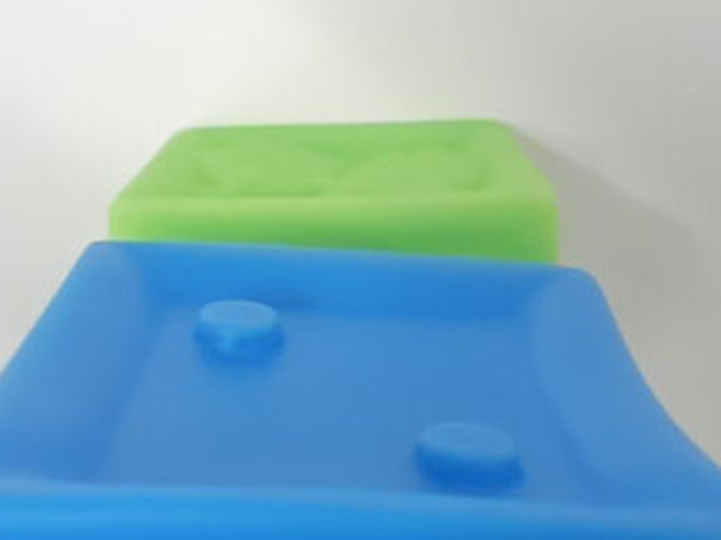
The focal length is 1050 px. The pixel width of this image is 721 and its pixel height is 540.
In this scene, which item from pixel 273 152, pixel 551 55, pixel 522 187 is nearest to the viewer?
pixel 522 187

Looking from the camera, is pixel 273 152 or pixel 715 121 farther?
pixel 715 121

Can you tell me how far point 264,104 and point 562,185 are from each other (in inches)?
1.99

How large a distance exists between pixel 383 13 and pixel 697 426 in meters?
0.09

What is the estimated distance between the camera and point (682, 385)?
0.18 m

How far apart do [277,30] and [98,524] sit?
0.11 m

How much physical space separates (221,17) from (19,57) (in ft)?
0.11

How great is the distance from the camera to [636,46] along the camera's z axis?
0.17 m

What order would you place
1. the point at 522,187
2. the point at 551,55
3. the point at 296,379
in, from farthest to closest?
the point at 551,55, the point at 522,187, the point at 296,379

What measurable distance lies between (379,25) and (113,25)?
42 millimetres

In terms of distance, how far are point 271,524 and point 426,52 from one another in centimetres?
11.3

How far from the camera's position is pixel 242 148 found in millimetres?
149

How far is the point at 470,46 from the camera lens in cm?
16.7

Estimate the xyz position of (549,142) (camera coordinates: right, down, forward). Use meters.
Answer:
(0.031, -0.021, 0.171)

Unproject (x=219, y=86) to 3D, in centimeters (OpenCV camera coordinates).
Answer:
(-2.3, -3.0, 16.9)

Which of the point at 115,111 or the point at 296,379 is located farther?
the point at 115,111

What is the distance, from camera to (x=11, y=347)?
7.19 inches

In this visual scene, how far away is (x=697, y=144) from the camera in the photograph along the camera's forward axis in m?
0.17

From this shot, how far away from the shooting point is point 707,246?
17.7 cm

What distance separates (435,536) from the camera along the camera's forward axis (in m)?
0.07

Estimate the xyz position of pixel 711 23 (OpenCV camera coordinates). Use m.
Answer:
(0.055, -0.039, 0.166)

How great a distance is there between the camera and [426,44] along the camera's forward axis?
0.17 m
